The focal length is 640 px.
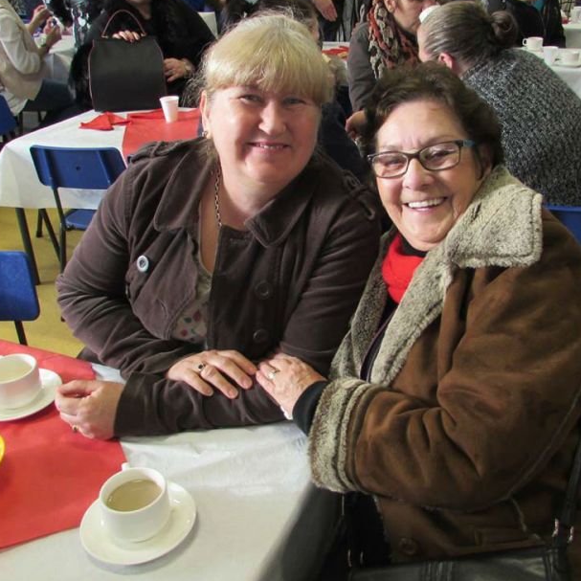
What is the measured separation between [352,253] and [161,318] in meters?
0.43

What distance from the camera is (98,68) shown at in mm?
3126

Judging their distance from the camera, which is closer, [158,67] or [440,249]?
[440,249]

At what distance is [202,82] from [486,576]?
1134 mm

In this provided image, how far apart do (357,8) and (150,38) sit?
2.26 m

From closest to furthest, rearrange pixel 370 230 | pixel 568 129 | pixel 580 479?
pixel 580 479
pixel 370 230
pixel 568 129

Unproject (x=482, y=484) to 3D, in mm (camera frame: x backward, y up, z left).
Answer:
(-898, -274, -272)

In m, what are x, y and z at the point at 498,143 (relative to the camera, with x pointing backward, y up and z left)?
(-1.16, 0.28, -0.39)

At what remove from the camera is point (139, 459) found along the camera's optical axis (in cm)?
103

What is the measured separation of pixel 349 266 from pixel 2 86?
14.1 feet

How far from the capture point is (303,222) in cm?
130

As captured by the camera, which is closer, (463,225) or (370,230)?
(463,225)

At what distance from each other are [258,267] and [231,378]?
26 centimetres

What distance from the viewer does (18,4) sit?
6806mm

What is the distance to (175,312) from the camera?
1.35 m

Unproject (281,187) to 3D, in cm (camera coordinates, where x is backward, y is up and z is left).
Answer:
(-134, 22, 2)

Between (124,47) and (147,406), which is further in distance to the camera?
(124,47)

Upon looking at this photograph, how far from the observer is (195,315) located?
138 cm

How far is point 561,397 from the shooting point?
0.88m

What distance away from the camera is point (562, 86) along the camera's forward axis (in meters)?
1.91

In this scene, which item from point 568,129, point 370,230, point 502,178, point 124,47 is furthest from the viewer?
point 124,47

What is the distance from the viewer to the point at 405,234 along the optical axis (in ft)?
3.83

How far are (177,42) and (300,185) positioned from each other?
98.6 inches
